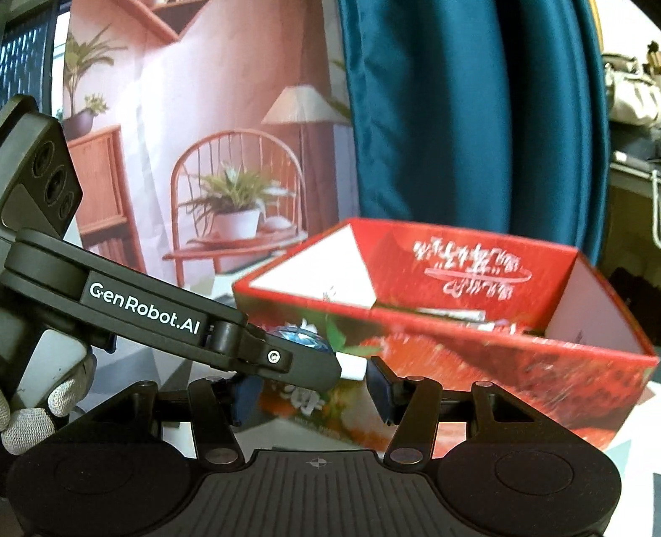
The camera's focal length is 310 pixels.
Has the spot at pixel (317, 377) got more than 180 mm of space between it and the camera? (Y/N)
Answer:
N.
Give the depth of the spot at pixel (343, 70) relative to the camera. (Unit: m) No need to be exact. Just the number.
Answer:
0.87
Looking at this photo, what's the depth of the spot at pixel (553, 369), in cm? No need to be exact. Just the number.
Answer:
14
